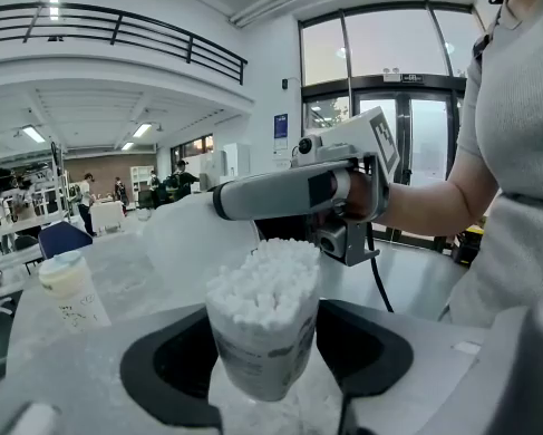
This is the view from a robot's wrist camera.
Estimate how far pixel <311, 180> lies from pixel <287, 100> in the physical scene.
[1] 5.2 m [2] 3.3 m
2
What's the length of the vector from pixel <398, 141> to pixel <149, 307>?
[1] 1.6 m [2] 3.2 m
2
Need depth of pixel <311, 180> from the camera. Give it in meters. A rough figure will do.
0.1 m
Identify whichever of pixel <287, 100> and pixel <163, 163> lies farther from the camera.
[1] pixel <287, 100> [2] pixel <163, 163>
2
Pixel <398, 141> and pixel <149, 307>: which one is nearer to the camera?
[1] pixel <398, 141> [2] pixel <149, 307>
2
Distance of pixel <355, 78> from the lens?
[1] 3.2 m [2] 2.2 m
2
Length of the straight line joining pixel <302, 79> and pixel <355, 78>?
[1] 0.4 m [2] 0.2 m [3] 1.0 m [4] 0.6 m
3
